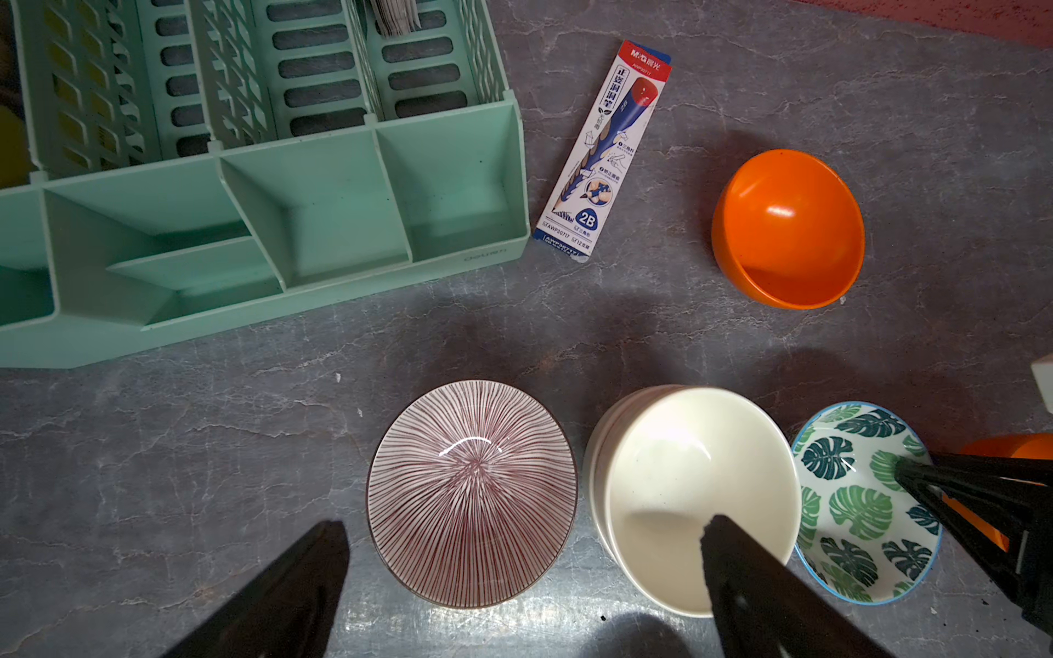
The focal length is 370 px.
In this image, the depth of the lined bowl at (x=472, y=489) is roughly 243 mm.
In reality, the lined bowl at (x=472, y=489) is 114 mm wide.
